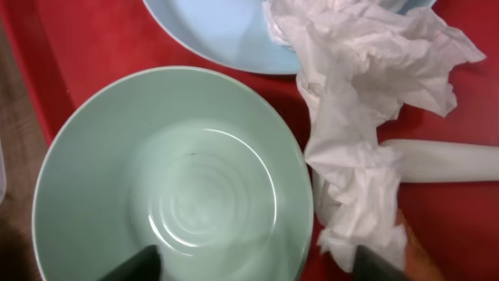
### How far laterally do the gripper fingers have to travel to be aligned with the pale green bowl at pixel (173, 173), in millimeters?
Compared with the fingertips, the pale green bowl at pixel (173, 173) sits off to the side by 48 mm to the left.

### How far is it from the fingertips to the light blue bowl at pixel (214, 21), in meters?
The light blue bowl at pixel (214, 21) is located 0.144 m from the end effector's fingertips.

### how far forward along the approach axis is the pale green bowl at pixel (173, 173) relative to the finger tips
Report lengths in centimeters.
The fingertips would draw even with the pale green bowl at pixel (173, 173) after a forward move of 7.6 cm.

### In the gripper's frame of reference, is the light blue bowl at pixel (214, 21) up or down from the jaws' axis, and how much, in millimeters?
The up/down offset of the light blue bowl at pixel (214, 21) from the tool axis, in the gripper frame, is 68 mm up.

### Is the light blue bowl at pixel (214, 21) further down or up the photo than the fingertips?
In the photo, the light blue bowl at pixel (214, 21) appears further up.

